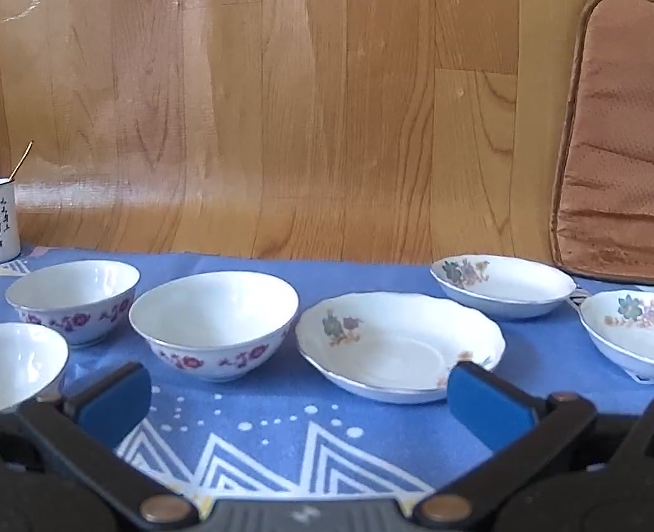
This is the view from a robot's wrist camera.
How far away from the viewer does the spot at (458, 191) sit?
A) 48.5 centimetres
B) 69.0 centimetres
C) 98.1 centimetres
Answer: A) 48.5 centimetres
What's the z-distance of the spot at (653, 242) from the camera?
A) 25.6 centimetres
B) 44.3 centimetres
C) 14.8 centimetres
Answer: B) 44.3 centimetres
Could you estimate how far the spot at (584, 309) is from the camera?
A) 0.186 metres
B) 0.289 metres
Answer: B) 0.289 metres
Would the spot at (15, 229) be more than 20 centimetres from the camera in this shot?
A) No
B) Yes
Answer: B) Yes
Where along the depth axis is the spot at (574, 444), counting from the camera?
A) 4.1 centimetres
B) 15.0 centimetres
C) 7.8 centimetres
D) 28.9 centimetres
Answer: C) 7.8 centimetres
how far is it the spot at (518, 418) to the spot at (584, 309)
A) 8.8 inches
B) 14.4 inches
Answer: A) 8.8 inches
